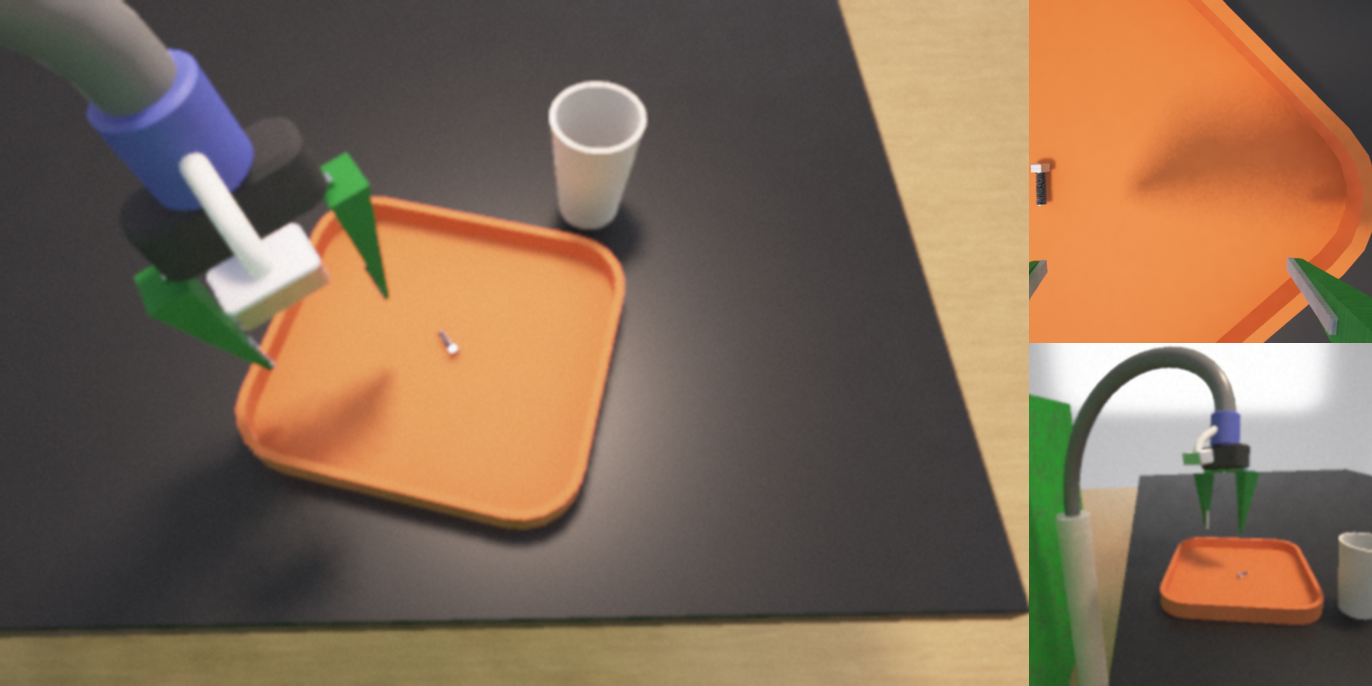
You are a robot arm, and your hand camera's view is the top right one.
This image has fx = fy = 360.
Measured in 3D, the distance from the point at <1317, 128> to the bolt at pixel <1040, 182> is 14.6 cm.
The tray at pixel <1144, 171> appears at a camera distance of 19.3 cm.
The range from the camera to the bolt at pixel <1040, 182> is 19.0 cm.
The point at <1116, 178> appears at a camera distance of 19.4 cm.
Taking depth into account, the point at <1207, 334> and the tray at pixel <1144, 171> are 9.5 cm apart.
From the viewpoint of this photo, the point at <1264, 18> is 18.7 cm away.
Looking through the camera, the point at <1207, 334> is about 19.6 cm away.
